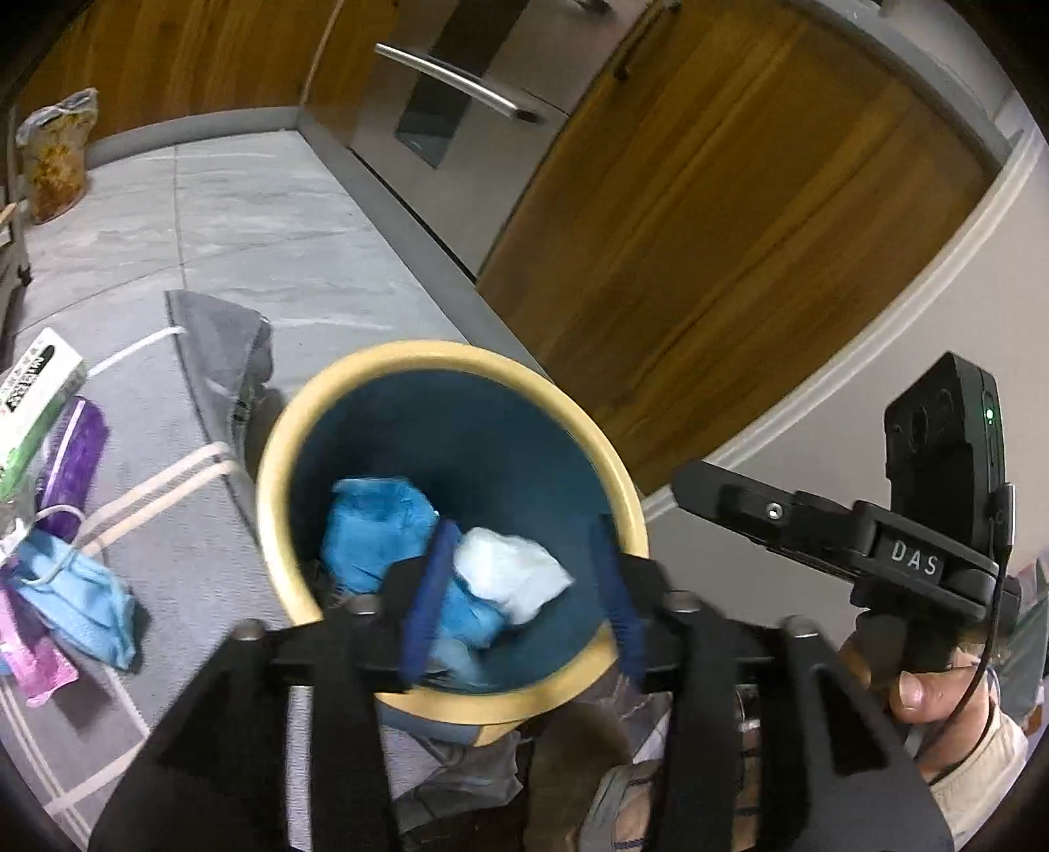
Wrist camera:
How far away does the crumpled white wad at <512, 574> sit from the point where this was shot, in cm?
Approximately 33.1 centimeters
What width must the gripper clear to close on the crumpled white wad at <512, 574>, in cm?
Approximately 9.2 centimeters
